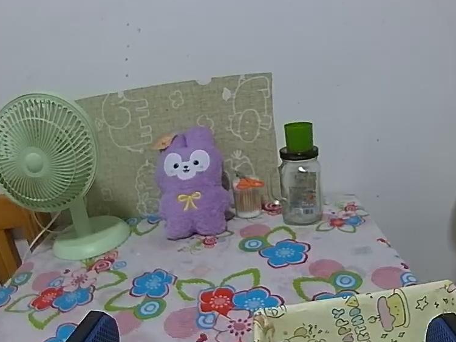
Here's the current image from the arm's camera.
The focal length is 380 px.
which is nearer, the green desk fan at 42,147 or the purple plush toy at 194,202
The green desk fan
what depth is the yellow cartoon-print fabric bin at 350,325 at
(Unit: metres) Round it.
Approx. 0.33 metres
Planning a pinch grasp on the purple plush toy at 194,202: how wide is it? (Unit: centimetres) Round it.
Approx. 12 centimetres
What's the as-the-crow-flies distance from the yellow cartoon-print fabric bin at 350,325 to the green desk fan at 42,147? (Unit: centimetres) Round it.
Approx. 53 centimetres
